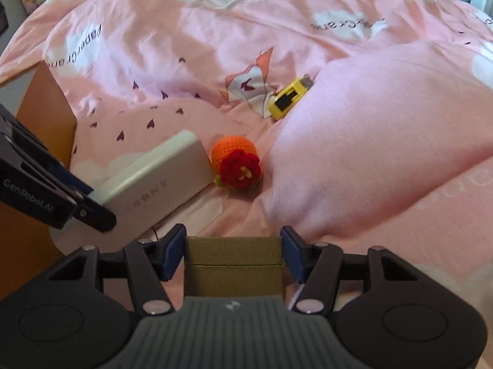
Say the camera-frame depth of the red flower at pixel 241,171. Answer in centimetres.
21.0cm

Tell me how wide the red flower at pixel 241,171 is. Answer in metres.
0.033m

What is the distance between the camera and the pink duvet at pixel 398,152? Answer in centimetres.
14.0cm

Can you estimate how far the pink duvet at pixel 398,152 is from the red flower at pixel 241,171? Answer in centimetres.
12.0cm

